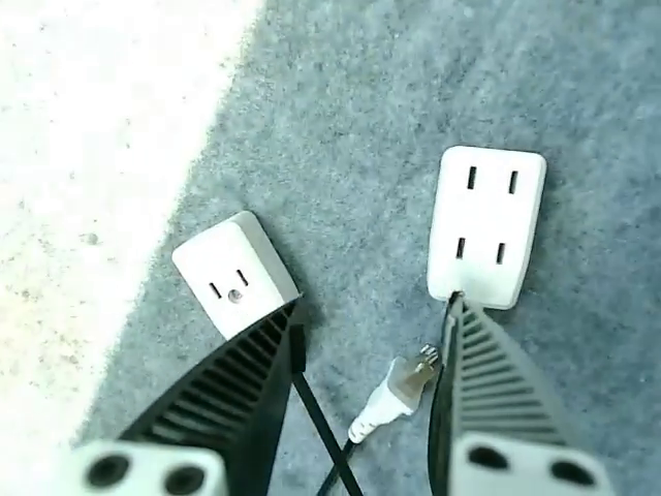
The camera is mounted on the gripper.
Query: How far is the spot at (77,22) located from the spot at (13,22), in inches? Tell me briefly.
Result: Somewhere around 1.1 inches.
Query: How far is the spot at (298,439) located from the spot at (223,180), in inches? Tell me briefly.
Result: Somewhere around 4.7 inches.
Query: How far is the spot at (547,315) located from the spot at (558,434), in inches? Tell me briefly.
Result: Somewhere around 3.9 inches.
